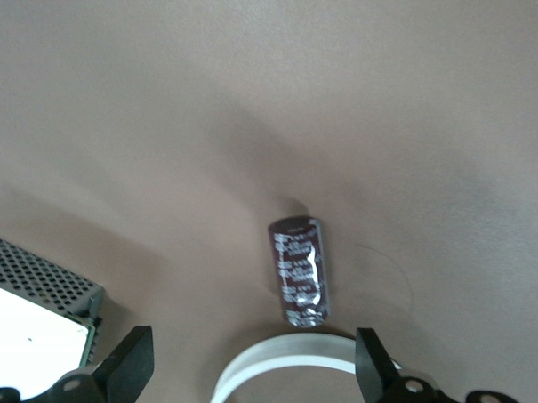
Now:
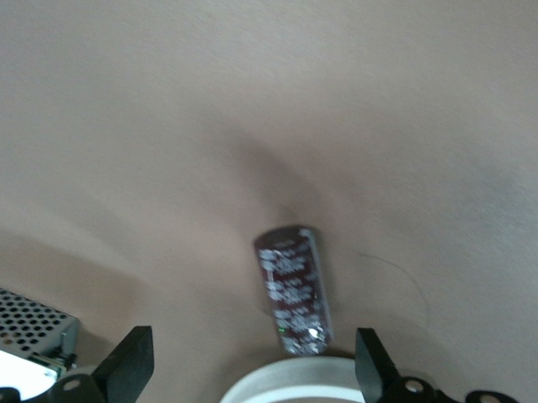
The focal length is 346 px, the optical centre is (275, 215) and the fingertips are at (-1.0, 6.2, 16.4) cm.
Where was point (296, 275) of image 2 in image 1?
[304, 256]
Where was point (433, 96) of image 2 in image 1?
[428, 115]
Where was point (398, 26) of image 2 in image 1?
[403, 55]
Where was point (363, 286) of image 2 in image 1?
[358, 272]
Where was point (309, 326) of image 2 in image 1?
[310, 302]
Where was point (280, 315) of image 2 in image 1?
[287, 290]
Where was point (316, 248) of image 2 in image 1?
[321, 236]
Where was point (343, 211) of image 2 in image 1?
[346, 206]
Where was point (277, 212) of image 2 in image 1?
[289, 203]
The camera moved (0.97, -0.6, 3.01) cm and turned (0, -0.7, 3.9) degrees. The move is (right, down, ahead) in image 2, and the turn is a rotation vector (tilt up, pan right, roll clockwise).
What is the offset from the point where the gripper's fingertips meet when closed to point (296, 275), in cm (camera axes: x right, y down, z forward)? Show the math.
Same point in image 1: (304, 256)
Lens distortion: small
With the camera's turn undone = (304, 256) rotated by (0, 0.7, -3.9) degrees = (311, 254)
Disparity in y = 254 − 275 = -21 px
Pixels from centre = 254 − 215 = 39 px
Depth = (focal length × move down − pixels from centre × move ahead) ÷ disparity = (346 × (-0.6) − 39 × 3.01) ÷ (-21) = (-207.6 − 117.39) ÷ (-21) = -324.99 ÷ (-21) = 15.5 cm
Right of the camera = (x − centre x) × depth ÷ focal length = (296 − 275) × 15.5 ÷ 346 = 0.9 cm
Down from the camera = (y − centre y) × depth ÷ focal length = (275 − 215) × 15.5 ÷ 346 = 2.7 cm
Offset = (right, down, depth) − fingertips = (0.9, 2.7, 15.5) − (-1.0, 6.2, 16.4) = (1.9, -3.5, -0.9) cm
If I closed now, would that point be between the fingertips? no
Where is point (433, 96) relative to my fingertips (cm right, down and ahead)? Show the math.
Same point in image 1: (428, 115)
Lens distortion: small
With the camera's turn undone = (428, 115) rotated by (0, 0.7, -3.9) degrees = (426, 104)
Disparity in y = 104 − 96 = 8 px, too small to triangulate
Depth ≈ 15.4 cm
Right of the camera = (x − centre x) × depth ÷ focal length = (433 − 275) × 15.4 ÷ 346 = 7.0 cm
Down from the camera = (y − centre y) × depth ÷ focal length = (96 − 215) × 15.4 ÷ 346 = -5.3 cm
Offset = (right, down, depth) − fingertips = (7.0, -5.3, 15.4) − (-1.0, 6.2, 16.4) = (8.0, -11.5, -1.0) cm
If I closed now, would that point be between the fingertips? no
